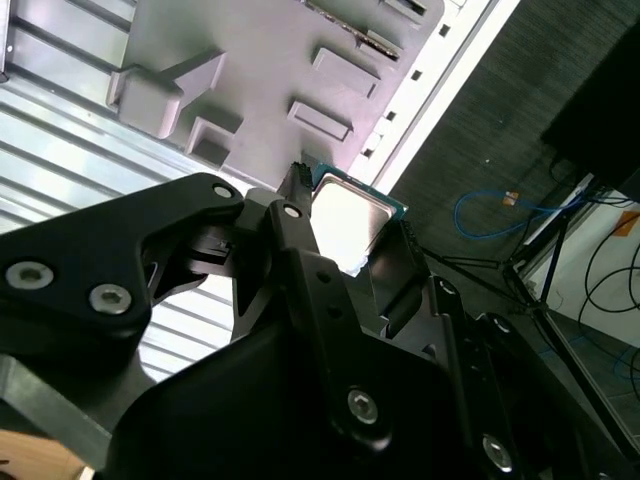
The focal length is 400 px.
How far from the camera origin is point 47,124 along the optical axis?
1.208 ft

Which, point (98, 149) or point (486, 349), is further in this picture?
point (98, 149)

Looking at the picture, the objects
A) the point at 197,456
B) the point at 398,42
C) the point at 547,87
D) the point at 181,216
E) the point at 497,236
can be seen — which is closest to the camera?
the point at 197,456

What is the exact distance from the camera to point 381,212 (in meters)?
0.146

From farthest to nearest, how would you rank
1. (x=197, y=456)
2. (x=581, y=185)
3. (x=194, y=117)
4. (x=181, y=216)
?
(x=581, y=185) > (x=194, y=117) > (x=181, y=216) > (x=197, y=456)

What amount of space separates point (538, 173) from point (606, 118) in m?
0.255

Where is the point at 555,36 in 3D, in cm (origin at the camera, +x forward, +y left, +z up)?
(106.3, -64.2, 54.7)

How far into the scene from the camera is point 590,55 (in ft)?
3.555

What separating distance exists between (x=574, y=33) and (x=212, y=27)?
3.734 ft

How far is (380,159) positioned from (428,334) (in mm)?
300

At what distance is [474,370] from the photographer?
8.5 cm

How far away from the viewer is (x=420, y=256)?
5.31 inches

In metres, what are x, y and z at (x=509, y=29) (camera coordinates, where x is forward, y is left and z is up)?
(1.059, -0.514, 0.563)

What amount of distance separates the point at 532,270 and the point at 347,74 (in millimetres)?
1244

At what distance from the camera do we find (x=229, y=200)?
10.6cm

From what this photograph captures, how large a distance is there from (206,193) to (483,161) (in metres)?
1.303

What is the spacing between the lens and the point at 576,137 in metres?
1.124

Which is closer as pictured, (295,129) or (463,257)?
(295,129)

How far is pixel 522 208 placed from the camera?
4.402 ft

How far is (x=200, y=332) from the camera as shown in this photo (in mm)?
506

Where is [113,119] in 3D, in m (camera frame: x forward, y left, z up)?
(0.366, 0.192, 0.110)

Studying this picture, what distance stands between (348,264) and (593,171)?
3.655ft

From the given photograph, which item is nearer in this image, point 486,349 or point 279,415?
point 279,415
